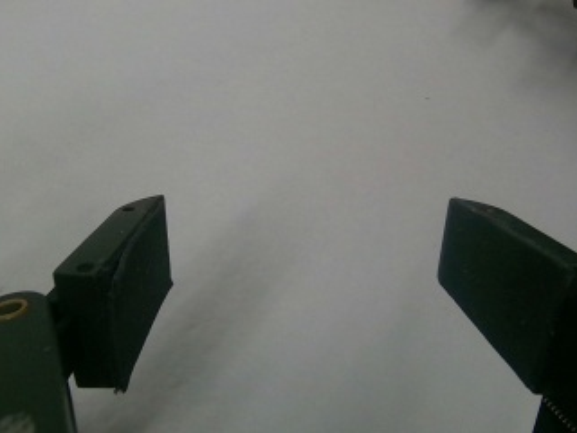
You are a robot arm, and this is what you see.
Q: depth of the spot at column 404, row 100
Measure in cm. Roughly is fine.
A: Maybe 23 cm.
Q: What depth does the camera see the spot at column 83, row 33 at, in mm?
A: Approximately 186 mm.
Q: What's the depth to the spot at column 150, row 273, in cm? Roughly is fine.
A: Approximately 9 cm.
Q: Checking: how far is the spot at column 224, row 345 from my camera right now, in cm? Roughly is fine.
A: The spot at column 224, row 345 sits about 14 cm away.
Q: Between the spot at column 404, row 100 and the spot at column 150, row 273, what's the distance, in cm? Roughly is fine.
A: My estimate is 19 cm.
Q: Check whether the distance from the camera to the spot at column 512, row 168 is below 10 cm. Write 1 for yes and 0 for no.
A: 0
